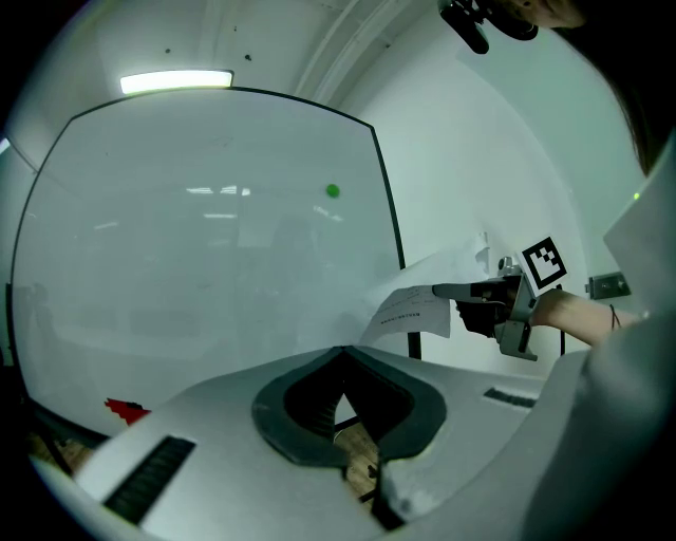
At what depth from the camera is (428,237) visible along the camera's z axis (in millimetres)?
822

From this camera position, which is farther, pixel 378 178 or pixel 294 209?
pixel 378 178

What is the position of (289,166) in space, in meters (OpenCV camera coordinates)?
(-0.104, -0.220, 0.300)

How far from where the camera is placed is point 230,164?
0.24 m

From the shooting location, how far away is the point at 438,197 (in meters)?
0.76

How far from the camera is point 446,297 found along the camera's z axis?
0.22m

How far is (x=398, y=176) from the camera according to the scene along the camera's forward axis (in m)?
0.95

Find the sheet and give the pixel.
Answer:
(412,312)

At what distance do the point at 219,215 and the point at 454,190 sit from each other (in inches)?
38.91

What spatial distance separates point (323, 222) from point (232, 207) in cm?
17.1

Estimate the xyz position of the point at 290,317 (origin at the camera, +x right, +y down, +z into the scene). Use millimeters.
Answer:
(-78, 80, 250)

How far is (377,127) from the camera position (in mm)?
1086

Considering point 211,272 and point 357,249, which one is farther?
point 357,249

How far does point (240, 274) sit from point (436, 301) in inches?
12.68

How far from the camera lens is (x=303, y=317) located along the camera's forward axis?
259mm

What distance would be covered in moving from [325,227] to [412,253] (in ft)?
2.48

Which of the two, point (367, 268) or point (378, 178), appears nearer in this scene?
point (367, 268)

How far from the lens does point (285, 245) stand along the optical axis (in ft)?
0.88
